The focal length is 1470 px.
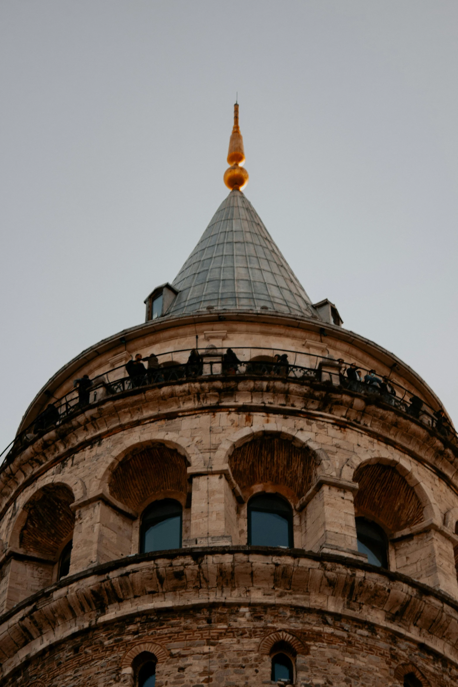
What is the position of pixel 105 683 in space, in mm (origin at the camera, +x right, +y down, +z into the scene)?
(-2156, 5937, 25594)

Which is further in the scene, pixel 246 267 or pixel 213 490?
pixel 246 267

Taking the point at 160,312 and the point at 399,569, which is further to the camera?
the point at 160,312

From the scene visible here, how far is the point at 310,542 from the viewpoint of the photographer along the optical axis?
94.6 ft

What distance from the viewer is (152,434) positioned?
100 ft

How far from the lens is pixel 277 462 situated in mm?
30375

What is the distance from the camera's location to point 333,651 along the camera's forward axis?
25781mm

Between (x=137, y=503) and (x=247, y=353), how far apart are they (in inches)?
190

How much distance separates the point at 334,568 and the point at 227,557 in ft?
6.52

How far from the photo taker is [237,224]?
1650 inches

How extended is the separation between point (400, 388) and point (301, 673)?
11.0 metres

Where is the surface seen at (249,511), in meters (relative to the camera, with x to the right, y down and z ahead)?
(0.42, 3.43, 30.00)

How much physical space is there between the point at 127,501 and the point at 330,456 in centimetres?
431

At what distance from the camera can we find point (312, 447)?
30.0 meters

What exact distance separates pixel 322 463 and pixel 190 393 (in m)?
3.36

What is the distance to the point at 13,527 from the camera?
3100 cm

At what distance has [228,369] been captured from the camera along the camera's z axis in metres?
31.8

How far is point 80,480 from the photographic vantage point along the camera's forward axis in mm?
30406

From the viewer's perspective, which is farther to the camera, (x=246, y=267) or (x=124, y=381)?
(x=246, y=267)

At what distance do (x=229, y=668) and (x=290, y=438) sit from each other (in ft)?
20.7

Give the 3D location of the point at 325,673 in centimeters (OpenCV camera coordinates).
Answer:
(166, 569, 2533)
